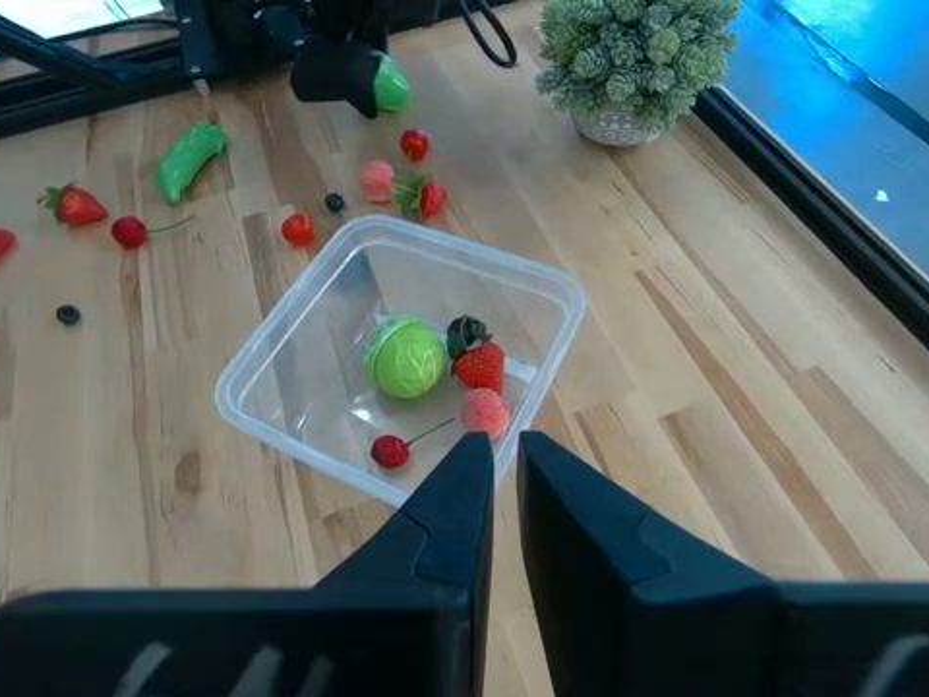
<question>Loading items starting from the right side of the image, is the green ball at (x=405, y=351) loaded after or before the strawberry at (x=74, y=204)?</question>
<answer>Before</answer>
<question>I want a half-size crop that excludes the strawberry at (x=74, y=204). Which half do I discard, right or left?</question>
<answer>Left</answer>
